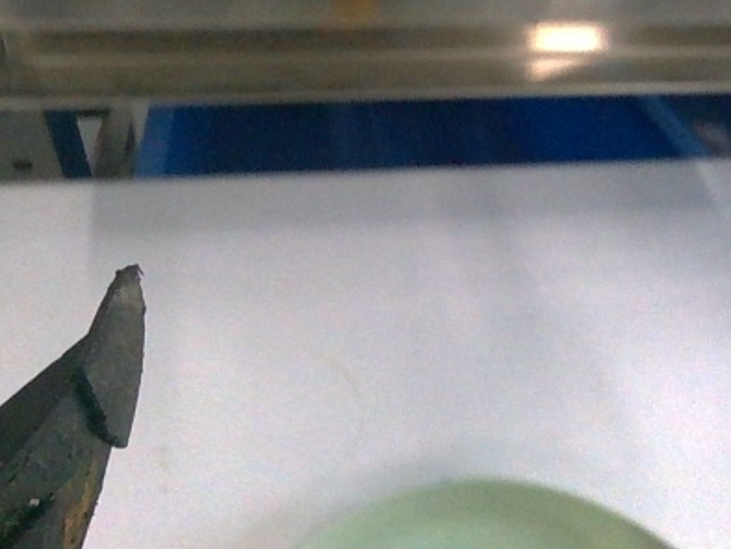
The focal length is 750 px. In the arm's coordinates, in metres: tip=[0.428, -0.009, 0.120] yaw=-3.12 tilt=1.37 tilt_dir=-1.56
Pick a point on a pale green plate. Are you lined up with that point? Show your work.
Pale green plate: pixel (475, 546)
Where the gripper would land if lowered vertically: below the image
Gap right in the image: about 0.033 m
Gap up in the image: about 0.043 m
Image right, in the arm's axes = (cos(yaw), sin(yaw)) = (cos(-3.12), sin(-3.12)) = (-1.000, -0.022)
Image up, in the arm's axes = (-sin(yaw), cos(yaw)) = (0.022, -1.000)
Move = gap right * image right + gap up * image up = 0.033 * (-1.000, -0.022) + 0.043 * (0.022, -1.000) = (-0.032, -0.044) m
Goal = tip + move = (0.428, -0.009) + (-0.032, -0.044) = (0.396, -0.053) m
Distance to move = sqrt((-0.032)^2 + (-0.044)^2) = 0.054 m
Lined up (within 0.02 m)? 0.054 >= 0.02, so no
